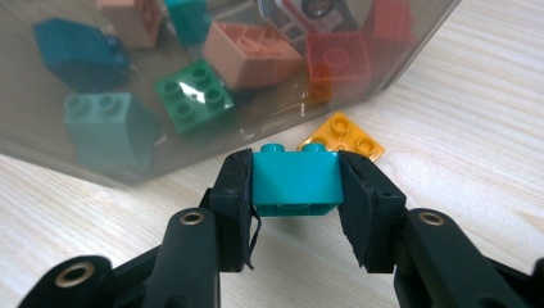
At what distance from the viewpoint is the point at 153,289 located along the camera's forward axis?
0.048 m

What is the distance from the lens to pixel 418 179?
0.151 m

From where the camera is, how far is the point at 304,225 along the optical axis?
0.469ft

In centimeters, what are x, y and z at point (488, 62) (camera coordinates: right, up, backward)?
(14.3, 6.0, -18.2)

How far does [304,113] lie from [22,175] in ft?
0.536

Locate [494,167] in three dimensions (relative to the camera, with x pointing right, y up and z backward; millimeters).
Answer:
(123, -8, -153)

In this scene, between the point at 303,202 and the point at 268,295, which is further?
the point at 268,295

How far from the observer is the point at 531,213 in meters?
0.142

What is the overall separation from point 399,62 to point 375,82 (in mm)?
16

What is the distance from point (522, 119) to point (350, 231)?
15.3cm

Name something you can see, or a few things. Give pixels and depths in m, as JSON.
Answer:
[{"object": "teal two-stud brick", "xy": [295, 179], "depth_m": 0.094}, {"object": "orange flat brick", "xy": [344, 137], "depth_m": 0.142}]

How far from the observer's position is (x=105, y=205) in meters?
0.149

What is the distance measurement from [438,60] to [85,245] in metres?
0.236

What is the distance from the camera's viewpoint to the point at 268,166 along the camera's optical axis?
0.313 ft

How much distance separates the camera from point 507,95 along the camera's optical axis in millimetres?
171

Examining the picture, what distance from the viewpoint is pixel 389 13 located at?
0.105 meters

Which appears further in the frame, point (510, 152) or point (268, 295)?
point (510, 152)

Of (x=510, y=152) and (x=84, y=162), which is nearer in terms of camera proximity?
(x=84, y=162)
